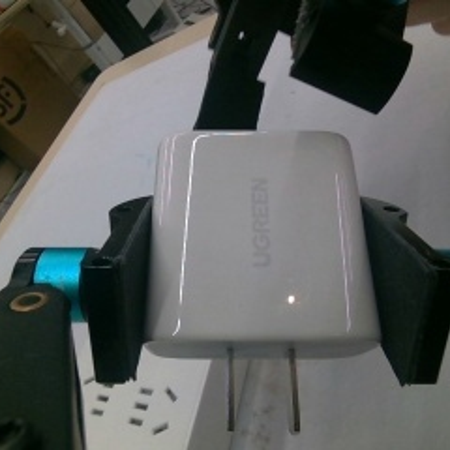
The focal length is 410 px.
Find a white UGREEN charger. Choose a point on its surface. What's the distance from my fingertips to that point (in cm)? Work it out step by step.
Where the fingertips would meet: at (252, 252), depth ≈ 11.4 cm
White UGREEN charger: at (263, 295), depth ≈ 8.2 cm
Ahead = object depth - fingertip depth = 8.2 - 11.4 = -3.2 cm
Right of the fingertips ≈ 0.0 cm
Down from the fingertips ≈ 0.7 cm
Straight-line distance = √(ahead² + right² + down²) = √((-3.2)² + 0.0² + 0.7²) = 3.3 cm
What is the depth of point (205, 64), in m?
0.449
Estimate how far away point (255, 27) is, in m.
0.149
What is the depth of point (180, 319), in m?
0.081
